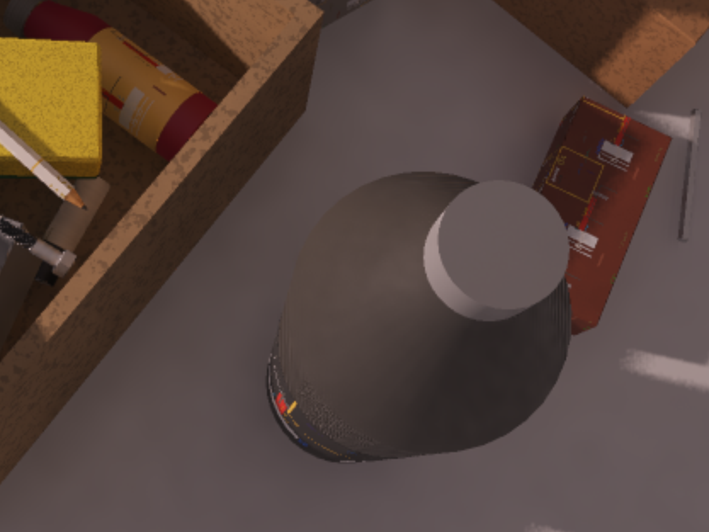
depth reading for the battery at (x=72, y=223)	487 mm.
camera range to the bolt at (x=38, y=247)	420 mm.
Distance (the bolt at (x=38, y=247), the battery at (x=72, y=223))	69 mm.
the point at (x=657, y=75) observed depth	523 mm.
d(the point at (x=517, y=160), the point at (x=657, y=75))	90 mm.
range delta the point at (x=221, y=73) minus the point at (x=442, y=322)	308 mm.
